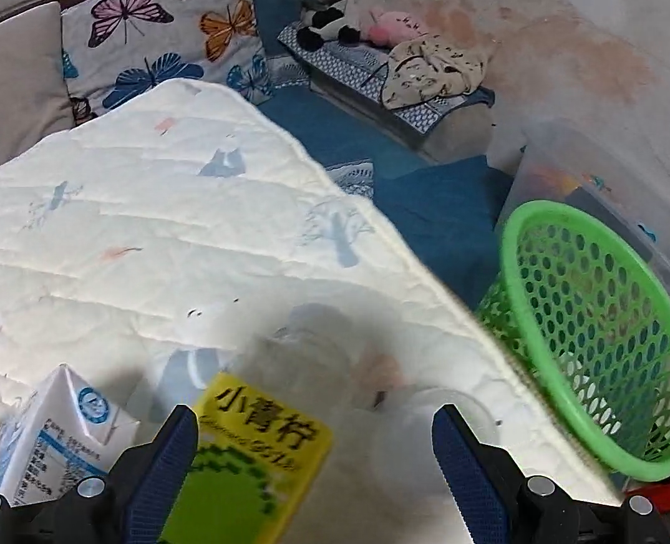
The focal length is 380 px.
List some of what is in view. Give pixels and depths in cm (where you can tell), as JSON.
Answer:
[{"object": "clear plastic lid", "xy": [423, 436]}, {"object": "yellow-green label", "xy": [225, 485], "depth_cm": 11.0}, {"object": "blue-and-white carton", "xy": [54, 448], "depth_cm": 8.8}, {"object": "quilted white cover", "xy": [76, 235], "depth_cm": 23.1}, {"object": "green basket", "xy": [619, 448], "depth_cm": 17.3}]

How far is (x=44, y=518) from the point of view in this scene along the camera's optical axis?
53 mm

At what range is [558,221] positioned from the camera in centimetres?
33.7

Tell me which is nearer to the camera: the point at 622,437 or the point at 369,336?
the point at 369,336

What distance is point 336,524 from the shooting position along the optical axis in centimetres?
14.2

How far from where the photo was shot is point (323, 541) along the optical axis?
136 mm

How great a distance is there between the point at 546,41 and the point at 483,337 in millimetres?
895

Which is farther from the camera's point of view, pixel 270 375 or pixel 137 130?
pixel 137 130

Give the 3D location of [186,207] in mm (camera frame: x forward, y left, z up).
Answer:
(261, 106, 48)

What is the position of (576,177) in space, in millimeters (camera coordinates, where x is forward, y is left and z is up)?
(539, -404, 167)

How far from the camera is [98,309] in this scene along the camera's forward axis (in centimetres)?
19.5

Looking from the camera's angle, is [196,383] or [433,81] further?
[433,81]

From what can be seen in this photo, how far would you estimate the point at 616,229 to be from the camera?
523mm

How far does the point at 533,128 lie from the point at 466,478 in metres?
0.753

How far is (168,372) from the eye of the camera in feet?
0.583

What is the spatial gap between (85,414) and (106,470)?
0.071 feet

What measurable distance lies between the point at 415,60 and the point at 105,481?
1010 millimetres

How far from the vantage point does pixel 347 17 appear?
0.951 meters
